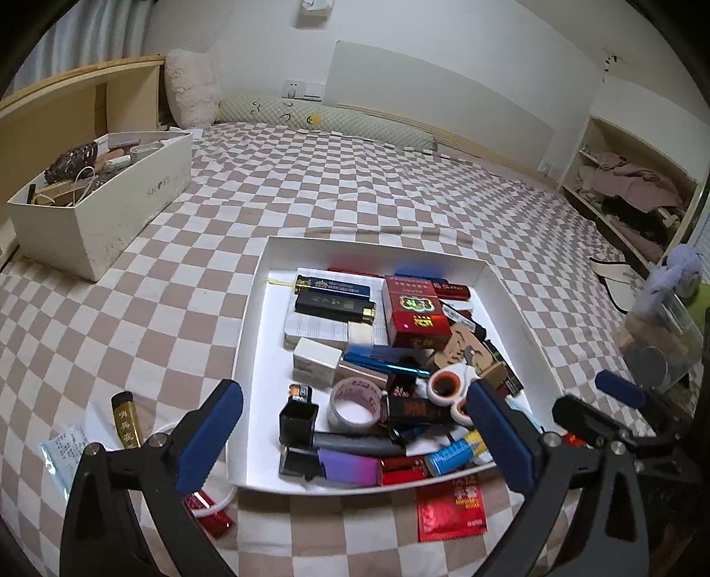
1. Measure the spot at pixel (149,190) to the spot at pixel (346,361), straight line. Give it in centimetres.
~39.0 cm
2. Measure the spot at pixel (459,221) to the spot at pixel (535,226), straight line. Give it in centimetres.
~36.8 cm
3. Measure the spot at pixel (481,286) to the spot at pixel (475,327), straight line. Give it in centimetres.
~10.4 cm
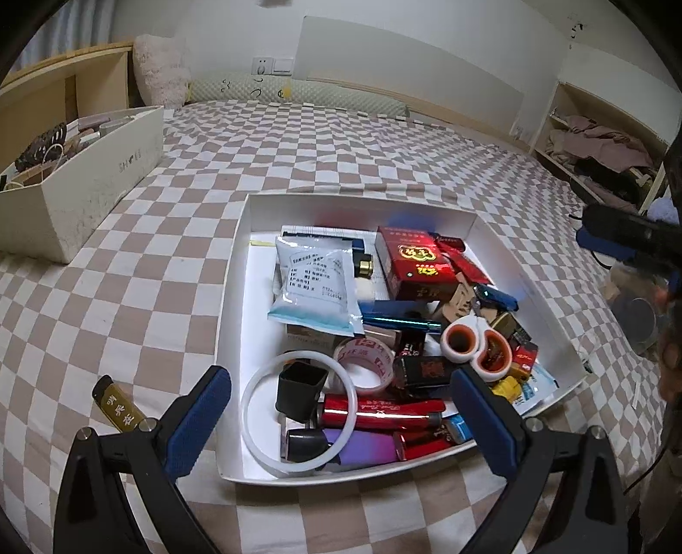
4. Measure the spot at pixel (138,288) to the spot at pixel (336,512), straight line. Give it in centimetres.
~25.2 cm
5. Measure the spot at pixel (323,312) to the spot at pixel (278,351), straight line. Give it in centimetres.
~5.4 cm
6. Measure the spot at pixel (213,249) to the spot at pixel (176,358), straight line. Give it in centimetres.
~13.2 cm
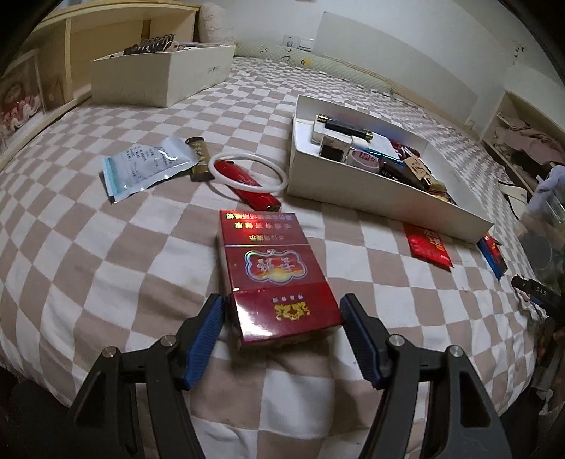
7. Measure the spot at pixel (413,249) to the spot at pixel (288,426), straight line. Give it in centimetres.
~19.0 cm
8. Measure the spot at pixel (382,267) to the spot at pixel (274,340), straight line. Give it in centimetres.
~12.0 cm
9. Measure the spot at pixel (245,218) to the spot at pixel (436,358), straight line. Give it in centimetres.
~13.2 cm
